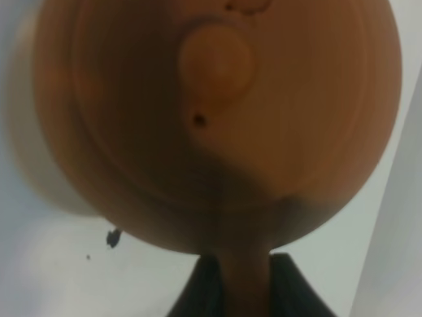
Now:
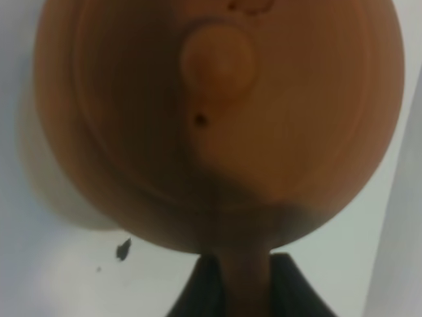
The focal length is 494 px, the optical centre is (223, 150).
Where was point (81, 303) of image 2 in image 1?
[68, 292]
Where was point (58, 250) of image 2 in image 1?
[44, 237]
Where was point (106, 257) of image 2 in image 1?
[96, 245]
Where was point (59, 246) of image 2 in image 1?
[46, 232]
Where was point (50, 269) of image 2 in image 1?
[36, 256]
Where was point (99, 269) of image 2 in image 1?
[88, 257]
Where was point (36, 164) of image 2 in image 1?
[22, 144]
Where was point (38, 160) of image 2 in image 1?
[25, 140]
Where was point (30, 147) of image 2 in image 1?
[16, 125]
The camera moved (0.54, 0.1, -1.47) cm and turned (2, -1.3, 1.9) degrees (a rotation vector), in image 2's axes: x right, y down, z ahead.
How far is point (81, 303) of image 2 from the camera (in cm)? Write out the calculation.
Match in image 1: (68, 292)
Lens distortion: small
Corrected for the turn = (68, 292) rotated by (-2, 1.3, -1.9) degrees = (84, 315)
Shift in y = 315 - 303 = 12 px
Pixels from centre = 315 - 150 = 165 px
Depth = (focal length · move down - pixels from centre · move ahead) / shift = (494 · 0.1 - 165 · (-1.47)) / 12 = (49.4 - (-242.55)) / 12 = 291.95 / 12 = 24.3 cm
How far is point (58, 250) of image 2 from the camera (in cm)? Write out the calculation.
Match in image 1: (44, 237)
Lens distortion: small
Corrected for the turn = (44, 237) rotated by (-2, 1.3, -1.9) degrees = (59, 260)
Shift in y = 260 - 250 = 10 px
Pixels from centre = 260 - 150 = 110 px
Depth = (focal length · move down - pixels from centre · move ahead) / shift = (494 · 0.1 - 110 · (-1.47)) / 10 = (49.4 - (-161.7)) / 10 = 211.1 / 10 = 21.1 cm
